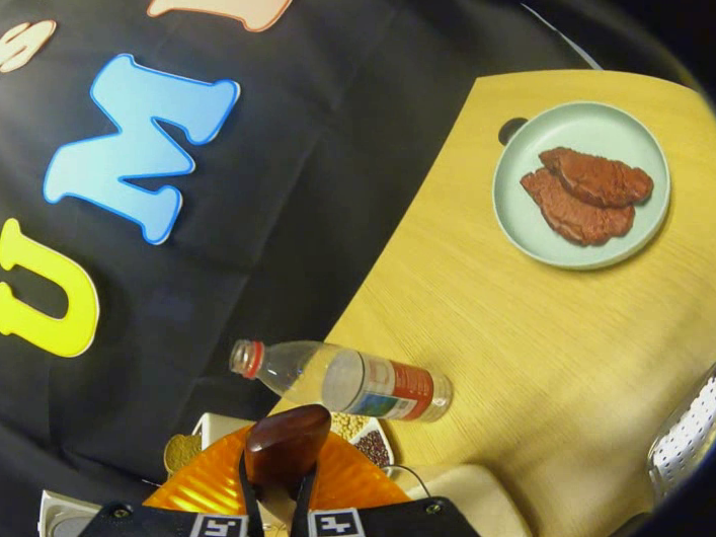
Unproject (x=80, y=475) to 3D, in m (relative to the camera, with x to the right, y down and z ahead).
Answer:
(-0.773, 0.720, 0.509)

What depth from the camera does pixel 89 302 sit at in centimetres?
47.6

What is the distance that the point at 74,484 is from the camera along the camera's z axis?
489mm

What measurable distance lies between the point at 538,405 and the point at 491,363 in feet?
0.232

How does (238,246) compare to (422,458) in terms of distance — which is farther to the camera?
(238,246)

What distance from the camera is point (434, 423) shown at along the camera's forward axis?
0.288 meters

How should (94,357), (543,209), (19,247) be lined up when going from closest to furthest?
(543,209)
(19,247)
(94,357)

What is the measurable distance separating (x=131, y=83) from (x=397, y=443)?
738mm

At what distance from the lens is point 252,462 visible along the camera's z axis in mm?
84

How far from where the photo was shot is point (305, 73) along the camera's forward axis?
0.460 metres

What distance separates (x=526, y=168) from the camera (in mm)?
307

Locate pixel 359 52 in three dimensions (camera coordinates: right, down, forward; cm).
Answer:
(3.4, -42.9, 45.9)

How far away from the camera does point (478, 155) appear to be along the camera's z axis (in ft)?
1.326

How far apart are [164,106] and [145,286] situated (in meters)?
0.378

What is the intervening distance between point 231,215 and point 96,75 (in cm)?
43.4

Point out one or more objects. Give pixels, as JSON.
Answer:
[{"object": "table", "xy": [565, 352]}]

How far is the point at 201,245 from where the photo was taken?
0.516 m

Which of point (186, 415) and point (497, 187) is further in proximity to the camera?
point (186, 415)
